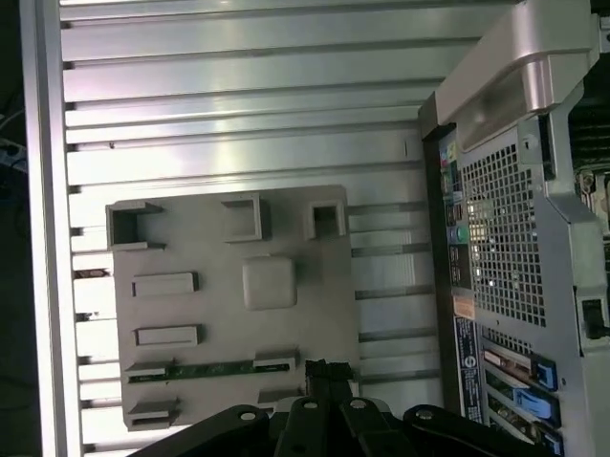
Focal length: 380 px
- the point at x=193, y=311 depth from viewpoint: 34.1 centimeters
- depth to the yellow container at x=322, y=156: no yellow container in view
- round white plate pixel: round white plate not visible
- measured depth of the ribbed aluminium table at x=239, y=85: 36.2 centimeters
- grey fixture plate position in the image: x=210, y=248
